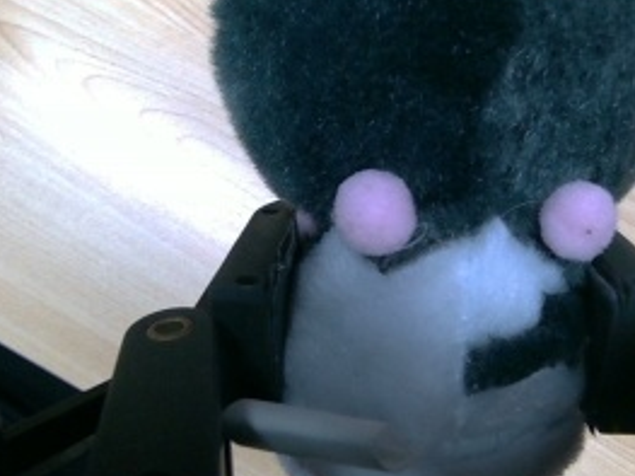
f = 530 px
(1) Can you tell how far the plush toy at (x=447, y=172) is from the camera?
A) 9.5 inches B) 2.5 inches C) 4.9 inches
Solution: B)
(2) What distance separates the spot at (x=360, y=288) from the camera?
A) 1.4 inches B) 2.9 inches
Solution: B)
(3) Please tell me the depth of the spot at (x=68, y=129) as seen from the camera.
A) 3.1 inches B) 6.9 inches C) 10.2 inches D) 4.6 inches
Solution: C)
(4) does the spot at (x=317, y=37) sit further than 5 inches away from the lens
A) No B) Yes
Solution: A)
(5) At what distance from the camera does the spot at (x=322, y=32) appear?
A) 4.7 inches B) 2.5 inches
Solution: B)
(6) Based on this photo, what's the distance between the plush toy at (x=447, y=172) and the spot at (x=68, y=129)?
A) 32.9 inches B) 61.5 inches C) 17.6 inches D) 9.4 inches
Solution: D)
(7) What is the true 3D distance from the spot at (x=435, y=399) to the spot at (x=428, y=474)?
Solution: 0.4 inches
